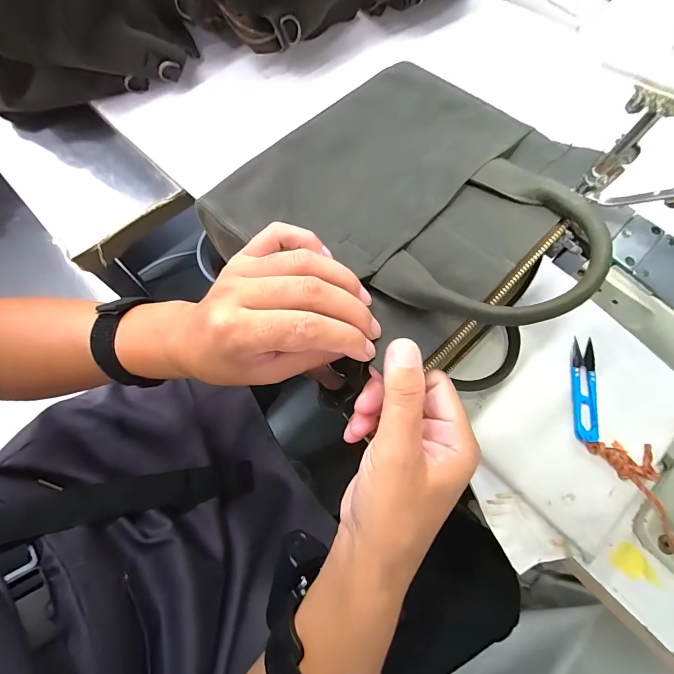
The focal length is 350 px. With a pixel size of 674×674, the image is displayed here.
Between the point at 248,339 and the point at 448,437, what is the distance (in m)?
0.129

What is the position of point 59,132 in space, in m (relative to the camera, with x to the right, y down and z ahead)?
(-0.363, -0.267, 0.463)

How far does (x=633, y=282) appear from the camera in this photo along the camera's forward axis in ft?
0.748

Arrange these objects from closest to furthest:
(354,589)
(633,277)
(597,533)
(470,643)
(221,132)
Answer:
(354,589) < (633,277) < (597,533) < (470,643) < (221,132)

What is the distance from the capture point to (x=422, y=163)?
0.269 m

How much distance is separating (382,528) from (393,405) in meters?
0.065

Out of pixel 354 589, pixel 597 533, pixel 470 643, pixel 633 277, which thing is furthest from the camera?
pixel 470 643

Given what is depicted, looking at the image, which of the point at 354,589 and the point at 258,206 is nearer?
the point at 354,589

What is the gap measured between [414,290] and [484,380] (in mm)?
146

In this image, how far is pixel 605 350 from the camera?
0.348 m

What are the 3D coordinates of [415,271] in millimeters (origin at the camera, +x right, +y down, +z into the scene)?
(51, -42, 231)

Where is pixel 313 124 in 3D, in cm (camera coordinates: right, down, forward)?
(-2.0, -18.0, 29.9)

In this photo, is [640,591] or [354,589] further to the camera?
[640,591]

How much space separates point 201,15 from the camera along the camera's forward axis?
0.438m

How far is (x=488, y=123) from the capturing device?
11.06 inches

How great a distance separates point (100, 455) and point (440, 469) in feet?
1.307

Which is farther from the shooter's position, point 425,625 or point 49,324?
point 425,625

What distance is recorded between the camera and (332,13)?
483mm

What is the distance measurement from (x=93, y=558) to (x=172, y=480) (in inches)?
3.32

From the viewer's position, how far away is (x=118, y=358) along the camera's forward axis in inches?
10.21

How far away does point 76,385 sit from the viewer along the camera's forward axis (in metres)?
0.306

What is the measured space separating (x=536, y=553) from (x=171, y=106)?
66.2 centimetres

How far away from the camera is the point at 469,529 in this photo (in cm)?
55.1
